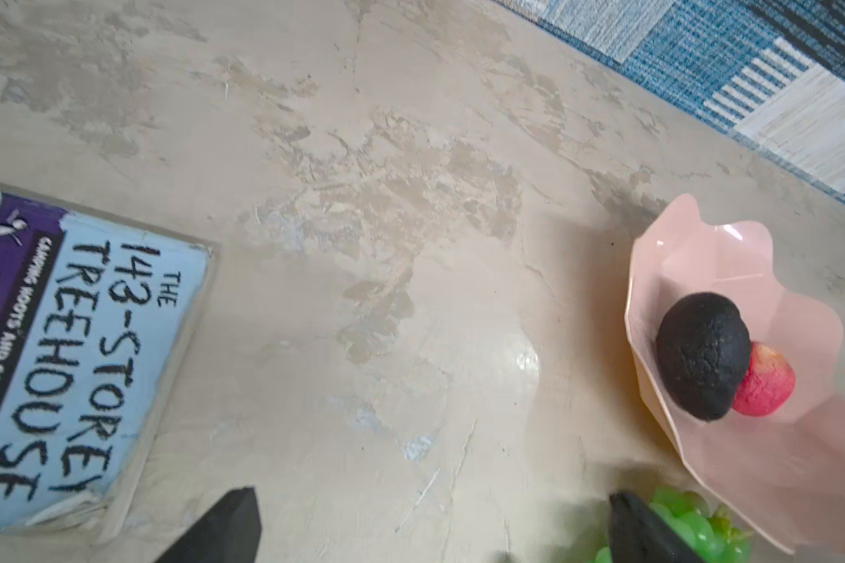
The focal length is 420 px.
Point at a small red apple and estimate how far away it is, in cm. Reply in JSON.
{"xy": [768, 385], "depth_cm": 32.2}
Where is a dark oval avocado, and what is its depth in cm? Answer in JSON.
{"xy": [701, 343], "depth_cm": 30.0}
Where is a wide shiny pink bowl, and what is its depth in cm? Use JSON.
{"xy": [785, 463], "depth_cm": 32.9}
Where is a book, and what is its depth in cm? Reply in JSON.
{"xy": [26, 307], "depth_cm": 18.2}
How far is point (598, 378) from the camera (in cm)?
32.3
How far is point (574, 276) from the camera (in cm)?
35.8
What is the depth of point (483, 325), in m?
0.301
